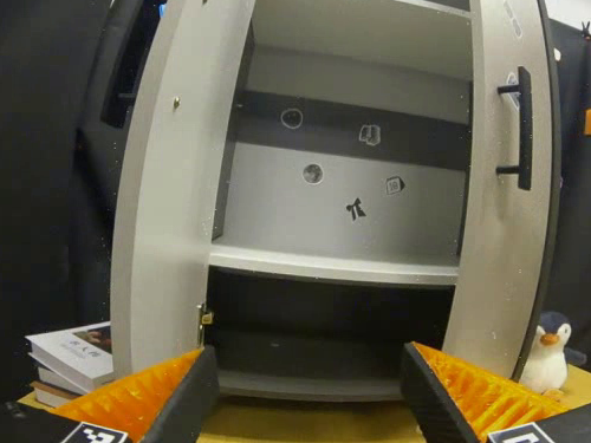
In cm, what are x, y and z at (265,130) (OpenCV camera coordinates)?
(-6.0, -20.1, 71.9)

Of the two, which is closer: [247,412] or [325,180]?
[247,412]

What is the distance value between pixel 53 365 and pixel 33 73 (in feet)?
2.285

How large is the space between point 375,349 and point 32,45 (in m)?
1.038

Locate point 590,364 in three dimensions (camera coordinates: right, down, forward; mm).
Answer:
(1139, 689, 1053)

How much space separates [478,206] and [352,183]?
1.298 feet

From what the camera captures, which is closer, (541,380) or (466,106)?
(541,380)

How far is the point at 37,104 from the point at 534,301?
107.0cm

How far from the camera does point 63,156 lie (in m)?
0.801

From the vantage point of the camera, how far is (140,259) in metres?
0.212

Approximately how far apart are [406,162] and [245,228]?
35.6cm

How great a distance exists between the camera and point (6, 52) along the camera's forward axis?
0.546 metres

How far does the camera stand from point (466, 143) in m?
0.734

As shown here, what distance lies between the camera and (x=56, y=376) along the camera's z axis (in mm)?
400

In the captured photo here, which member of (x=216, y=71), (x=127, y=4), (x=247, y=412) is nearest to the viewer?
(x=216, y=71)

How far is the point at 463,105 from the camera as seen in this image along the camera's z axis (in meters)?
0.728

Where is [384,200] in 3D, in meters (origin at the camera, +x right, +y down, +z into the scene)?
(0.179, -0.047, 0.741)

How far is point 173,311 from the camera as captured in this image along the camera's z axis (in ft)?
0.978

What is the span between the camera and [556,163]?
458mm

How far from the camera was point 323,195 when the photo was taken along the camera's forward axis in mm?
736

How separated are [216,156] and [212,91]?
0.097m

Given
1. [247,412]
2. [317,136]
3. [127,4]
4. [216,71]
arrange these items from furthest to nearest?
[127,4]
[317,136]
[247,412]
[216,71]

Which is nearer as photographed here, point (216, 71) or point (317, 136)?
point (216, 71)
